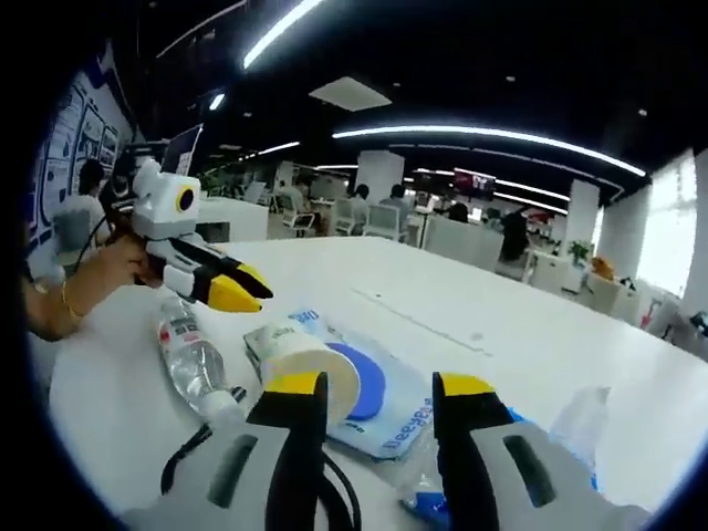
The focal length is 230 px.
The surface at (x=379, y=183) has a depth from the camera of 188in.
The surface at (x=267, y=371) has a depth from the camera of 5in.
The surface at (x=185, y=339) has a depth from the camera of 6in.
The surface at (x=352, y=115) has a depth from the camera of 154in.
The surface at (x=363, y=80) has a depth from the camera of 98in.
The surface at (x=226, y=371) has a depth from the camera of 8in.
